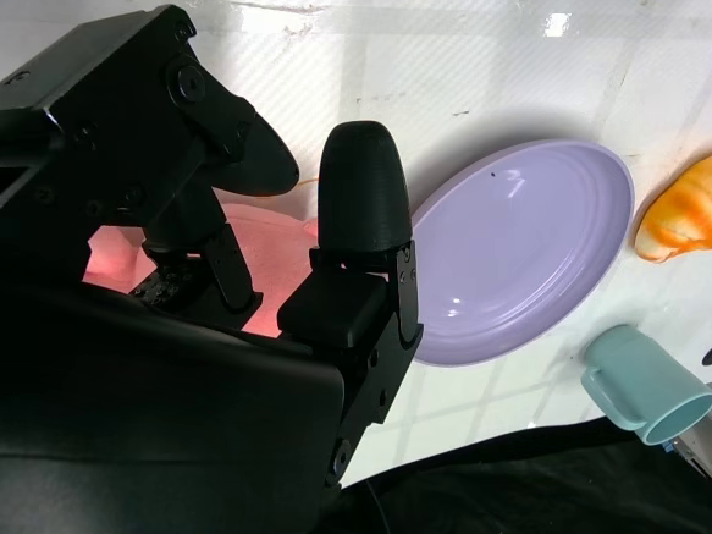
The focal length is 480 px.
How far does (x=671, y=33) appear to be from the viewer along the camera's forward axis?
0.966ft

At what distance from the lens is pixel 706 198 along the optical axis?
35.2 cm

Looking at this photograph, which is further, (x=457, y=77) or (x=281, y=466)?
(x=457, y=77)

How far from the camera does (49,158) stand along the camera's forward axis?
0.068 metres

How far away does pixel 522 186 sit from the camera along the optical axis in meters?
0.320

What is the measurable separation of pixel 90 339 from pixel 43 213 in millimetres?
21

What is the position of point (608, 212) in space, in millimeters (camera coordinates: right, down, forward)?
(183, -40, 347)

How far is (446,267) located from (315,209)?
0.368 ft

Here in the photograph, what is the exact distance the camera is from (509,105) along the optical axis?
288 mm

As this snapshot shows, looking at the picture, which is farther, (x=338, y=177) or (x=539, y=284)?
(x=539, y=284)

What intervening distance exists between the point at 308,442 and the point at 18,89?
75 mm

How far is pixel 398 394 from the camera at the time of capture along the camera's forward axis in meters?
0.443

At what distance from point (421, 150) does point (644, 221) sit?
21.7 centimetres

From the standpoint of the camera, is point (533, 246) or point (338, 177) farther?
point (533, 246)

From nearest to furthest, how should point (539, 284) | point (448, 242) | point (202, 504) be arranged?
point (202, 504) < point (448, 242) < point (539, 284)

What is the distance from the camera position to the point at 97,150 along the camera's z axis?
7.4 centimetres

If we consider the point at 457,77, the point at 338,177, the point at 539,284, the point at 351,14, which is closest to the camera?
the point at 338,177

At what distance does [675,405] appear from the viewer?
1.367 feet

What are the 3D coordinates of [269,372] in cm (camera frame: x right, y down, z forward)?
(-1.4, 1.7, 7.8)

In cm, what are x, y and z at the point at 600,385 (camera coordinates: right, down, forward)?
(24.1, 11.7, 47.3)

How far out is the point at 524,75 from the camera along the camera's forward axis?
0.915 feet

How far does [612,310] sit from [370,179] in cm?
43.5

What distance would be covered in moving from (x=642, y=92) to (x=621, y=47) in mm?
43
